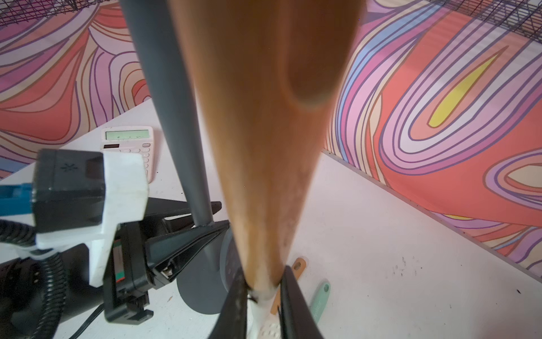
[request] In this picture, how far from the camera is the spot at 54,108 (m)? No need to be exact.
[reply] 0.47m.
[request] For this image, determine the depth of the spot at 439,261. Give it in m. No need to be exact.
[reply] 0.44m.
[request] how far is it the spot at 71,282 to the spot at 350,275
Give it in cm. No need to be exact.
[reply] 44cm.
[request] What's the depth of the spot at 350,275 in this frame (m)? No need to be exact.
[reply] 0.40m.
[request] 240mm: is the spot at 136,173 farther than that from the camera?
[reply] No.
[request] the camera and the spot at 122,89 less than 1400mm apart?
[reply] Yes.
